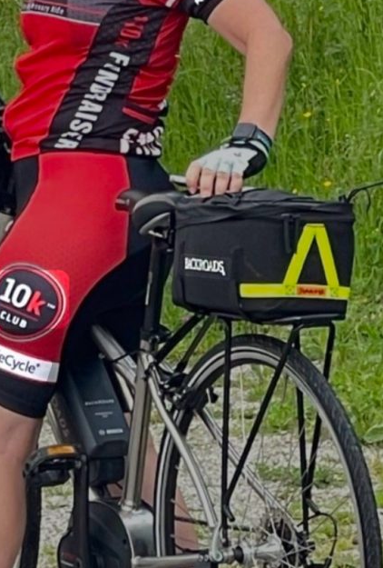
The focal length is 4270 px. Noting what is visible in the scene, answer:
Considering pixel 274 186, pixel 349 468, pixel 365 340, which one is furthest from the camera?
pixel 274 186

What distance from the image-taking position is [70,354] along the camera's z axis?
30.8ft

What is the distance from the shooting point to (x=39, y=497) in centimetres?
946

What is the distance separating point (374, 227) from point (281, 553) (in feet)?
28.2

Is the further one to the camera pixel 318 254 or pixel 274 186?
pixel 274 186

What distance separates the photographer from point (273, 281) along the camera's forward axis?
8236 mm

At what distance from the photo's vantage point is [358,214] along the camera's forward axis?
17145 mm

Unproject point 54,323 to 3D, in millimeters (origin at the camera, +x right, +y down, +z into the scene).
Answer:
(-287, 81, 8913)

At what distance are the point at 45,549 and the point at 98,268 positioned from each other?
3367mm

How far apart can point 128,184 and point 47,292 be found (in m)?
0.37

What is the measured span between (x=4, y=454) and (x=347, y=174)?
29.9ft

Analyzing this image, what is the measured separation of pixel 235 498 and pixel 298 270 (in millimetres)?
701

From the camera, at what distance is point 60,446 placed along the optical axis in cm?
925

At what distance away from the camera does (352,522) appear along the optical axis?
9.41 metres

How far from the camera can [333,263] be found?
832 cm

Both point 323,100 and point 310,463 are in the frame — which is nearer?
point 310,463

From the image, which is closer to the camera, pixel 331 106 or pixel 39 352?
pixel 39 352

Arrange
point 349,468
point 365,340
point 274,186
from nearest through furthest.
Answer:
point 349,468
point 365,340
point 274,186

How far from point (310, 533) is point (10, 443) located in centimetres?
68

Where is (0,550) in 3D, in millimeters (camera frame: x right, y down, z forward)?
(-411, 572, 9183)

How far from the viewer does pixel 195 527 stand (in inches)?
367

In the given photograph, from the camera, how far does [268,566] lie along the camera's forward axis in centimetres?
862

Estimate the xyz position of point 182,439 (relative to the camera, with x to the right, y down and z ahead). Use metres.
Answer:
(-0.02, 0.32, 8.82)
